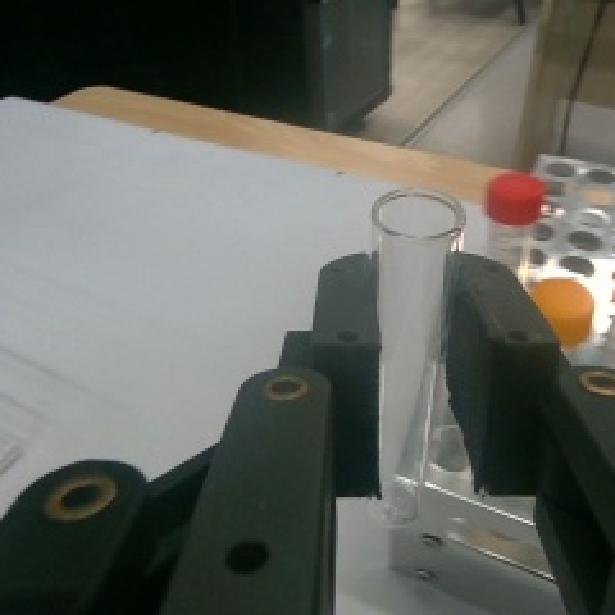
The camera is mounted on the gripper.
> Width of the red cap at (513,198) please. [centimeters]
1.8 centimeters
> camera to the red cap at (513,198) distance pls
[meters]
0.191 meters
